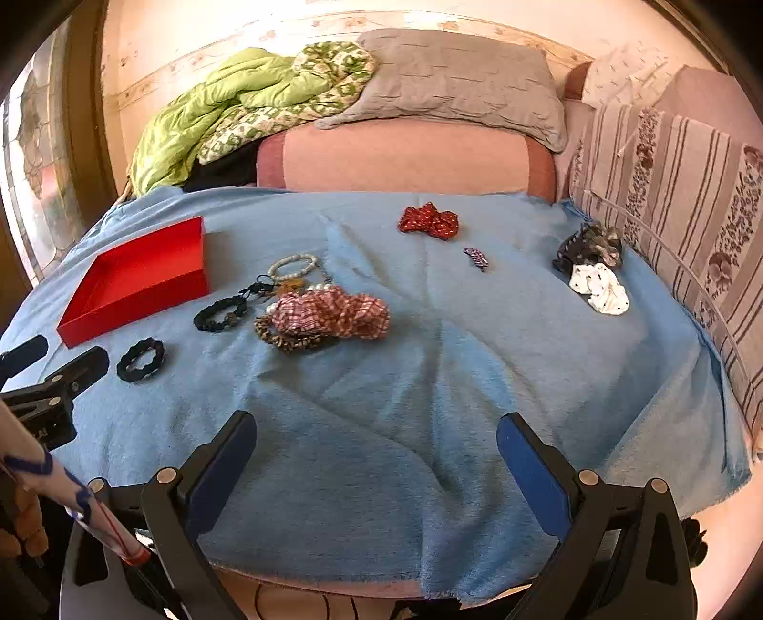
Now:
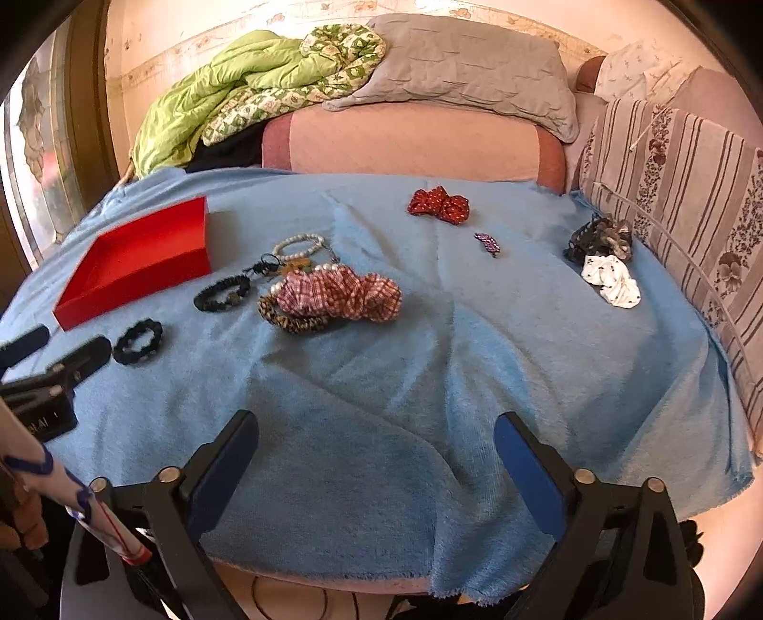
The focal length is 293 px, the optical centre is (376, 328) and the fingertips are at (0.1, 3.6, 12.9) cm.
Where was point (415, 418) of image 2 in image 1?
[403, 429]
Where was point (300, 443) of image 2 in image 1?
[295, 454]
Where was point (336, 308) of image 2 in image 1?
[327, 328]
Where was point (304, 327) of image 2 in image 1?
[298, 346]
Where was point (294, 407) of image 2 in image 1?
[290, 421]
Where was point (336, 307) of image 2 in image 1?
[327, 327]
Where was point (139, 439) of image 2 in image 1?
[144, 452]
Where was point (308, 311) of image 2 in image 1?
[301, 331]
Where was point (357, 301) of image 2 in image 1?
[347, 320]
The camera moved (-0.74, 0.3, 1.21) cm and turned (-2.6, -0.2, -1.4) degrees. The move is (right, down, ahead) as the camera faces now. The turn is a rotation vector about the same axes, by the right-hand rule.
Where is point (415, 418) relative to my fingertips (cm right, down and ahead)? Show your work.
Match in image 1: (403, 429)
Lens distortion: small
Without the rotation = (403, 429) rotated by (2.6, 0.2, 1.4) degrees = (401, 415)
Parallax in x = 401 - 415 = -14 px
Pixels from centre = 401 - 376 = 25 px
Depth = (focal length * move right - pixels from centre * move ahead) / parallax = (293 * (-0.74) - 25 * 1.21) / (-14) = (-216.82 - 30.25) / (-14) = -247.07 / (-14) = 17.6 cm
Right of the camera: about 2.4 cm
Down from the camera: about 5.6 cm
Offset = (right, down, depth) - fingertips = (2.4, 5.6, 17.6) - (0.1, 3.6, 12.9) = (2.3, 2.0, 4.7) cm
Between the fingers? no
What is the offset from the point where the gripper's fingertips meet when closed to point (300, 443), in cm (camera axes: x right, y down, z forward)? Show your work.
Match in image 1: (295, 454)
Lens distortion: small
Without the rotation = (295, 454) rotated by (2.6, 0.2, 1.4) degrees = (295, 436)
Parallax in y = 436 - 443 = -7 px, too small to triangulate
Estimated depth: about 15.8 cm
Right of the camera: about -4.4 cm
Down from the camera: about 6.7 cm
Offset = (right, down, depth) - fingertips = (-4.4, 6.7, 15.8) - (0.1, 3.6, 12.9) = (-4.5, 3.1, 2.9) cm
Between the fingers? no
